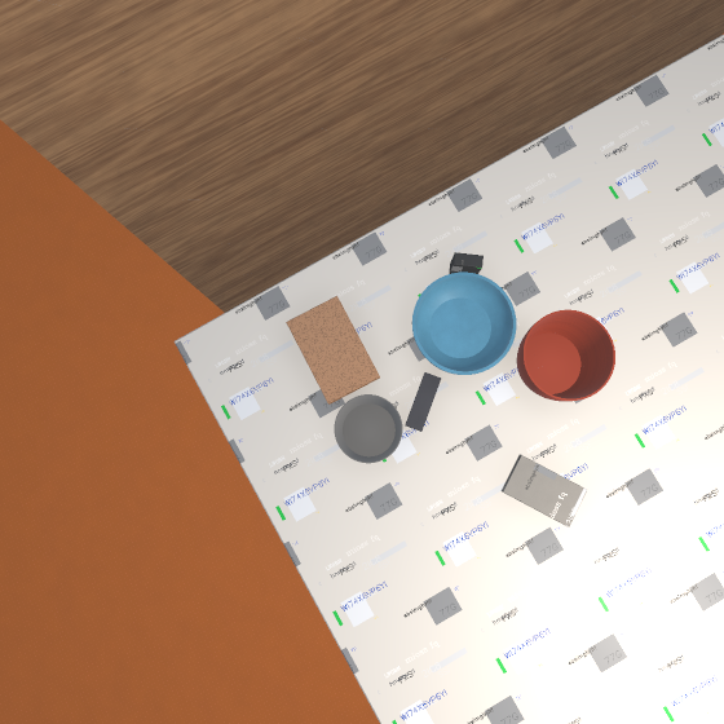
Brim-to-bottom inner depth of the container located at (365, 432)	12 centimeters
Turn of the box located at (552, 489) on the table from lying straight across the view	28 deg
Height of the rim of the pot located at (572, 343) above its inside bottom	9 centimeters
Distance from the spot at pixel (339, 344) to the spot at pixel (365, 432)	13 centimeters
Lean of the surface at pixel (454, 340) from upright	90 deg
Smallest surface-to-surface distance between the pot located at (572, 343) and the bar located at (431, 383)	10 centimeters
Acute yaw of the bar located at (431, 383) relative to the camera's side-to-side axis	69 deg
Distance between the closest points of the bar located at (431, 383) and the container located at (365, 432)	1 centimeter
